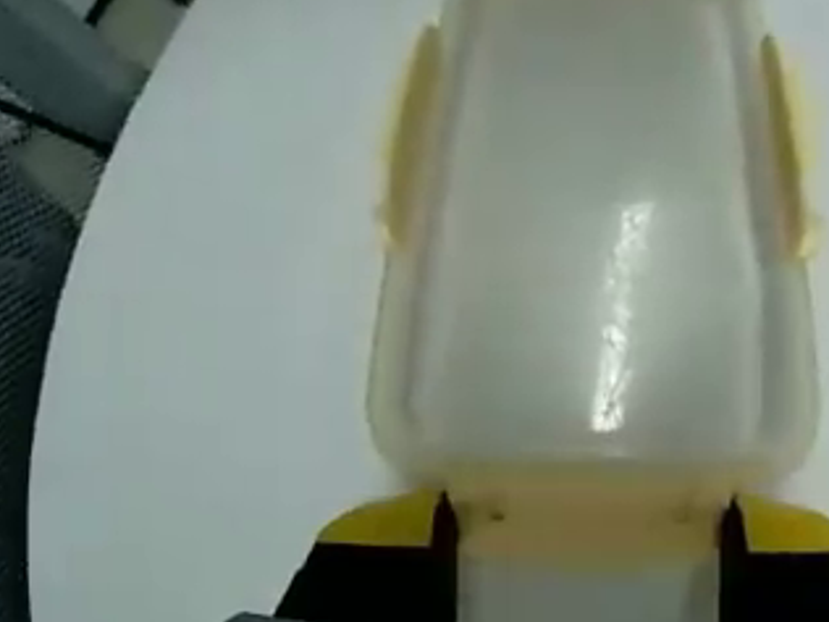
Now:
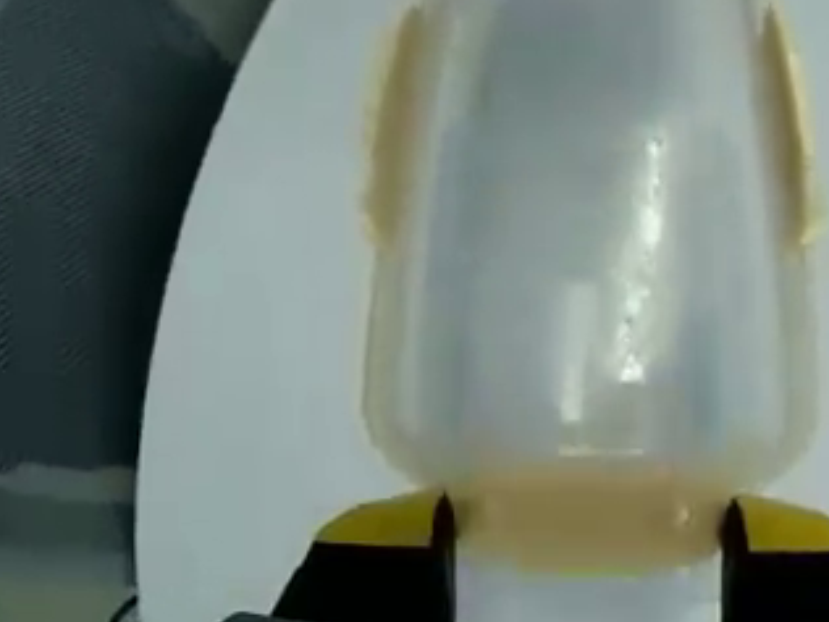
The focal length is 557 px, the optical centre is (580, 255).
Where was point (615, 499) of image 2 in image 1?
moved
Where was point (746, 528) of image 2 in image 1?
on the gripper
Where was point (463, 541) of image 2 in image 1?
on the gripper
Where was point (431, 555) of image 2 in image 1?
on the gripper
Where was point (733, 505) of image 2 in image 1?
on the gripper
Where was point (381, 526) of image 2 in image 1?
on the gripper
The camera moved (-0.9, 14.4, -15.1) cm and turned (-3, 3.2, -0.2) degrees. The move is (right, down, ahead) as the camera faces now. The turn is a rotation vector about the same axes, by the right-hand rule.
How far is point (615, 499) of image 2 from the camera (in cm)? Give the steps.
Match in image 1: it moved, so can't triangulate
Depth ~ 10.9 cm
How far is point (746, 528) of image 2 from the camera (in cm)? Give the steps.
Match in image 1: it moves with the camera, so can't triangulate
Depth ~ 9.2 cm
